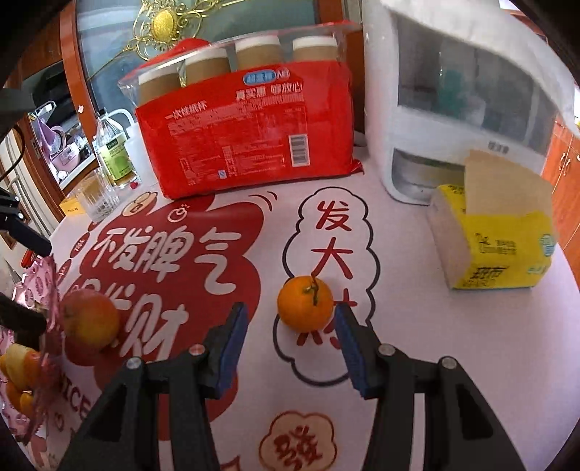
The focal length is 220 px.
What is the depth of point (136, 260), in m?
0.228
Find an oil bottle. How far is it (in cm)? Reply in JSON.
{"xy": [114, 152], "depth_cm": 33.2}
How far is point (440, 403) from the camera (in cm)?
4.7
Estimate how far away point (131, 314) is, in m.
0.177
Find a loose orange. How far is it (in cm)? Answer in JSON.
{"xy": [305, 303], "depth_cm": 13.9}
